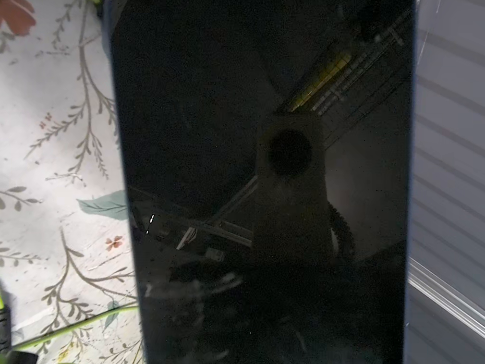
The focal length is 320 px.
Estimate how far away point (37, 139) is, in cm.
12.9
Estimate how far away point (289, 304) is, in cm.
7.8
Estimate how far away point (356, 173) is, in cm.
7.1
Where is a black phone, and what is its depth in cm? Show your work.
Position in the image: (281, 211)
Edges: (130, 223), (407, 223)
Size in pixels = 407 − 130 = 277 px
Real size ≈ 6.4 cm
Distance from the camera = focal length × real size ÷ size in pixels = 320 × 6.4 ÷ 277 = 7.4 cm
